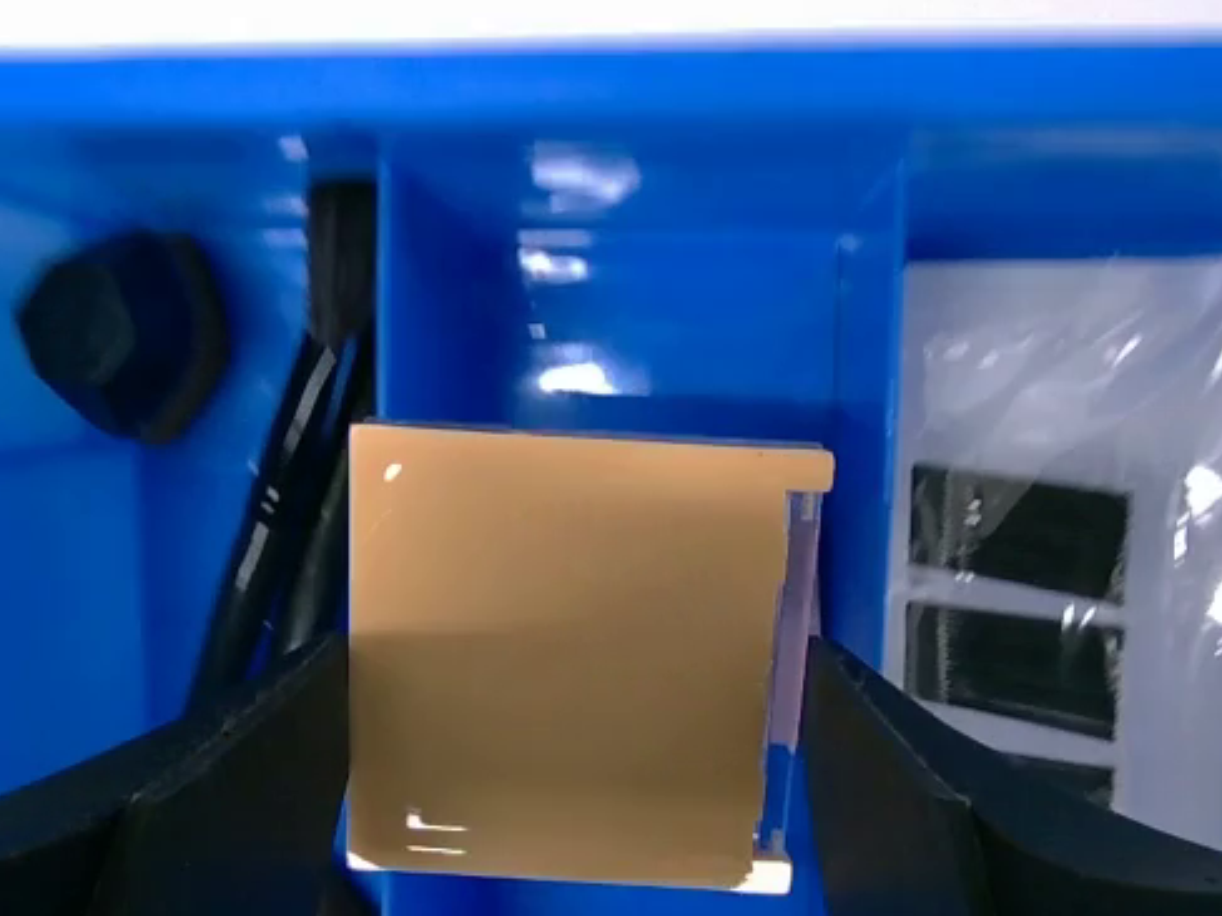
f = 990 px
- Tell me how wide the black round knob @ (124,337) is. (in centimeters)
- approximately 4.1 cm
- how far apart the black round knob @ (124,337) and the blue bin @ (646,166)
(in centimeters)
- approximately 10.6 cm
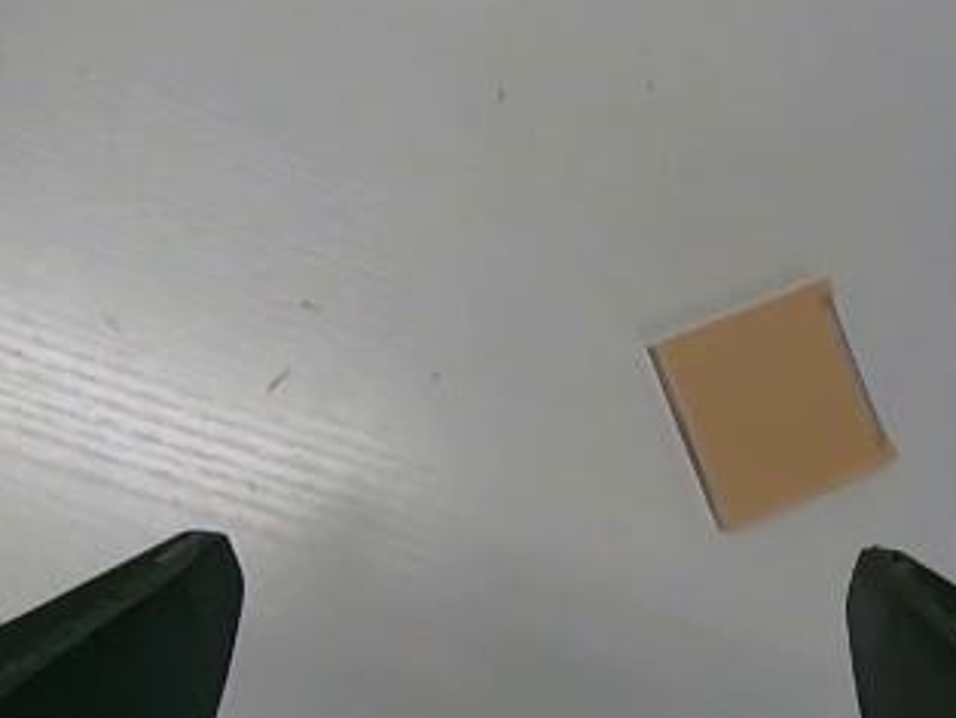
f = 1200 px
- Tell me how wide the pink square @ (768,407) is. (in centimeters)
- approximately 6.5 cm
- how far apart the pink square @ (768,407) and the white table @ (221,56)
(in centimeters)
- approximately 21.2 cm
